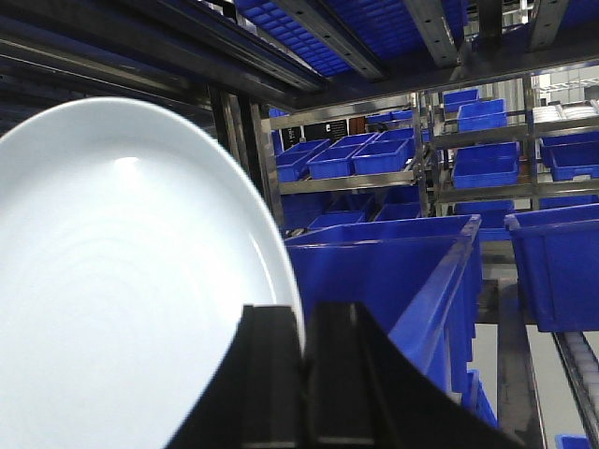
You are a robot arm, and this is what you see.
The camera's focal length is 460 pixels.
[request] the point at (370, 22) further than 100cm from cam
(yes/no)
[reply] No
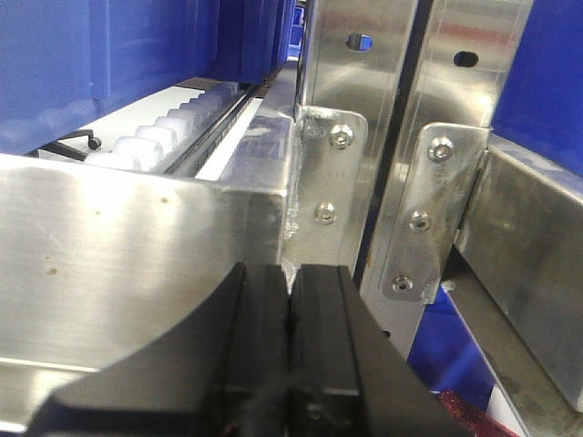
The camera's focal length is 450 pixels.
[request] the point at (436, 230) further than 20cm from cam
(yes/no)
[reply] Yes
